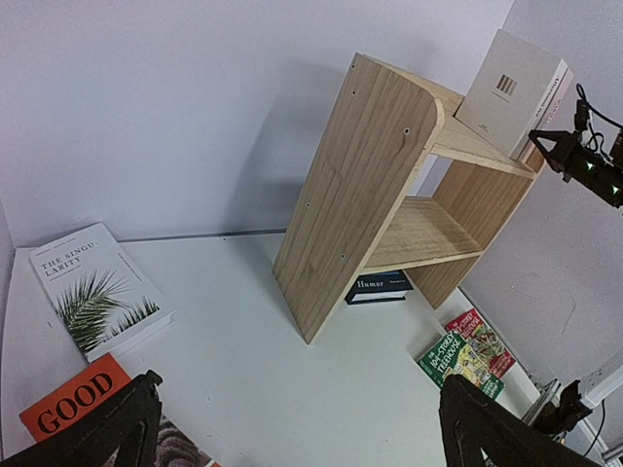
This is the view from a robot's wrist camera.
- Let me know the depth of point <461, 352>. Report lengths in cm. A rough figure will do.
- Estimated at 66 centimetres.
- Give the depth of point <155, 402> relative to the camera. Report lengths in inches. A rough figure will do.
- 4 inches, roughly.
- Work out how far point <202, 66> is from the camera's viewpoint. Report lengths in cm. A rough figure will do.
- Close to 51 centimetres.
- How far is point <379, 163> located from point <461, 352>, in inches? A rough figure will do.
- approx 20 inches
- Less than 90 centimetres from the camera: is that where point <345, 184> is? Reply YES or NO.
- YES
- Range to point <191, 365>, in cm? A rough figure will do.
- That's 49 centimetres.
